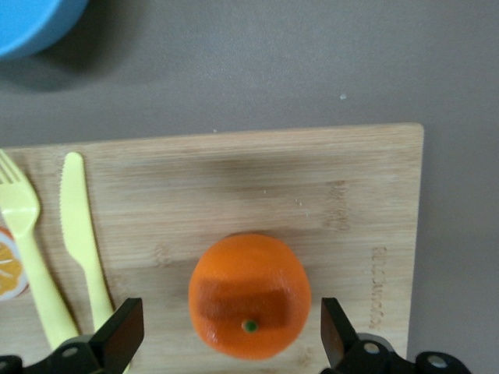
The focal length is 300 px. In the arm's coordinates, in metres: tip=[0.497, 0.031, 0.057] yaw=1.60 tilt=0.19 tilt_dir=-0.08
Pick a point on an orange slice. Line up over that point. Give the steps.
Orange slice: pixel (8, 273)
Going straight down, the gripper lands at: (232, 304)
Error right in the image ≈ -0.164 m
Error up in the image ≈ -0.006 m (as if seen from straight overhead; perspective puts the point's pixel above the landing spot)
Image right, in the arm's axes = (cos(yaw), sin(yaw)) = (cos(1.60), sin(1.60)) = (-0.029, 1.000)
Image up, in the arm's axes = (-sin(yaw), cos(yaw)) = (-1.000, -0.029)
Move = error right × image right + error up × image up = -0.164 × (-0.029, 1.000) + (-0.006) × (-1.000, -0.029) = (0.011, -0.164) m
New position = tip + move = (0.497, 0.031) + (0.011, -0.164) = (0.508, -0.133) m
Distance to move = √(0.011² + (-0.164)²) = 0.164 m
Lined up before the move (within 0.02 m)? 0.164 ≥ 0.02, so no
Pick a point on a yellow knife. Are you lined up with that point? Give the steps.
Yellow knife: pixel (82, 234)
Going straight down, the gripper lands at: (232, 304)
Error right in the image ≈ -0.107 m
Error up in the image ≈ 0.022 m
Image right, in the arm's axes = (cos(yaw), sin(yaw)) = (cos(1.60), sin(1.60)) = (-0.029, 1.000)
Image up, in the arm's axes = (-sin(yaw), cos(yaw)) = (-1.000, -0.029)
Move = error right × image right + error up × image up = -0.107 × (-0.029, 1.000) + 0.022 × (-1.000, -0.029) = (-0.019, -0.108) m
New position = tip + move = (0.497, 0.031) + (-0.019, -0.108) = (0.478, -0.077) m
Distance to move = √((-0.019)² + (-0.108)²) = 0.110 m
Lined up (within 0.02 m)? 0.110 ≥ 0.02, so no
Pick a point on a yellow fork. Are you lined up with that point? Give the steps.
Yellow fork: pixel (27, 241)
Going straight down, the gripper lands at: (232, 304)
Error right in the image ≈ -0.144 m
Error up in the image ≈ 0.018 m
Image right, in the arm's axes = (cos(yaw), sin(yaw)) = (cos(1.60), sin(1.60)) = (-0.029, 1.000)
Image up, in the arm's axes = (-sin(yaw), cos(yaw)) = (-1.000, -0.029)
Move = error right × image right + error up × image up = -0.144 × (-0.029, 1.000) + 0.018 × (-1.000, -0.029) = (-0.014, -0.145) m
New position = tip + move = (0.497, 0.031) + (-0.014, -0.145) = (0.483, -0.114) m
Distance to move = √((-0.014)² + (-0.145)²) = 0.146 m
Lined up (within 0.02 m)? 0.146 ≥ 0.02, so no
